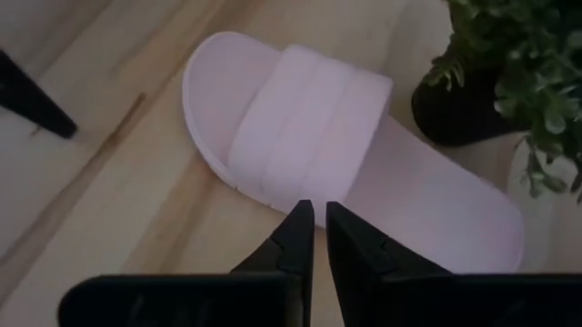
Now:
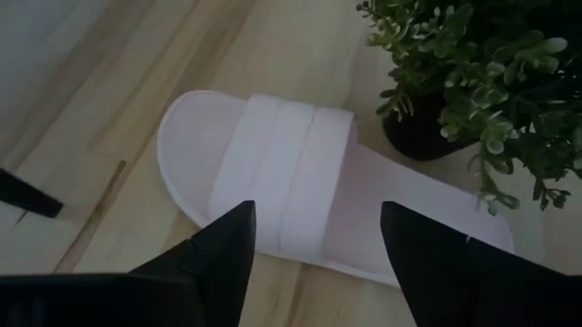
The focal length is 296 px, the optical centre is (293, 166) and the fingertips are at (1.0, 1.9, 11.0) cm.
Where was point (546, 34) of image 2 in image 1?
out of view
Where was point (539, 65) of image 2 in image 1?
out of view
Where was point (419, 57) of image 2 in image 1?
[487, 22]
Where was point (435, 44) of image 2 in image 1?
[517, 3]
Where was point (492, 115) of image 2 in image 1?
[562, 91]
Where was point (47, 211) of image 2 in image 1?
[61, 131]
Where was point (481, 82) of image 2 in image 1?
[557, 54]
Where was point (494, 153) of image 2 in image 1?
[553, 132]
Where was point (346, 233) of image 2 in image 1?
[363, 204]
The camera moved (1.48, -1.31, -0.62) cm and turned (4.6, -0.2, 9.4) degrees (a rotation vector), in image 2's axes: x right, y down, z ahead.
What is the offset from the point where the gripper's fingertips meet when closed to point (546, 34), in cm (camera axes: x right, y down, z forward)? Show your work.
Same point in image 1: out of view, so can't triangulate
Depth ≈ 10.1 cm
Right of the camera ≈ 8.8 cm
Down from the camera ≈ -4.6 cm
From the fingertips = (right, down, depth) - fingertips = (8.8, -4.6, 10.1) - (1.0, 1.9, 11.0) = (7.8, -6.5, -0.9) cm
Between the fingers? no
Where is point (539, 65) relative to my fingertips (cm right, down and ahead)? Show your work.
Same point in image 1: out of view, so can't triangulate
Depth ≈ 9.9 cm
Right of the camera = (x - centre x) × depth / focal length = (539 - 293) × 9.9 / 296 = 8.2 cm
Down from the camera = (y - centre y) × depth / focal length = (65 - 166) × 9.9 / 296 = -3.4 cm
From the fingertips = (right, down, depth) - fingertips = (8.2, -3.4, 9.9) - (1.0, 1.9, 11.0) = (7.2, -5.3, -1.1) cm
Between the fingers? no
